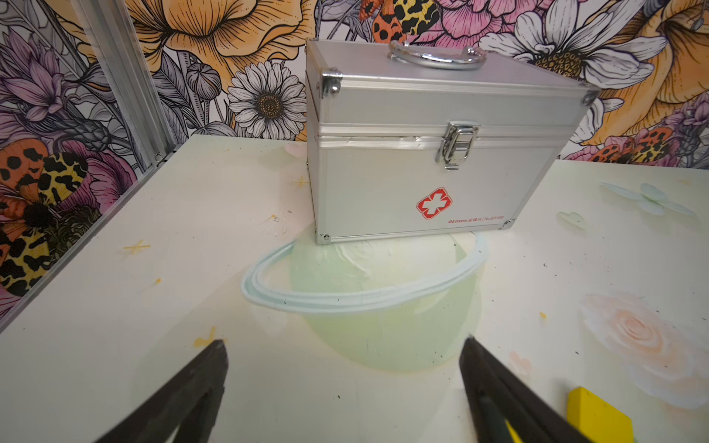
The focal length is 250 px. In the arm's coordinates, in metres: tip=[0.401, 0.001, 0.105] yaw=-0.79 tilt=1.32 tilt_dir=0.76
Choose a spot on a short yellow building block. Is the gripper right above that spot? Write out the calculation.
Short yellow building block: pixel (594, 417)
Going straight down, the gripper lands at: (332, 423)
Gap right in the image ≈ 0.177 m
Gap up in the image ≈ 0.003 m
Image right, in the arm's axes = (cos(yaw), sin(yaw)) = (cos(-0.79), sin(-0.79)) = (0.704, -0.710)
Image up, in the arm's axes = (-sin(yaw), cos(yaw)) = (0.710, 0.704)
Move = gap right × image right + gap up × image up = 0.177 × (0.704, -0.710) + 0.003 × (0.710, 0.704) = (0.127, -0.124) m
Goal = tip + move = (0.401, 0.001) + (0.127, -0.124) = (0.528, -0.123) m
Length of the move = √(0.127² + (-0.124)²) = 0.177 m
Lined up (within 0.02 m)? 0.177 ≥ 0.02, so no
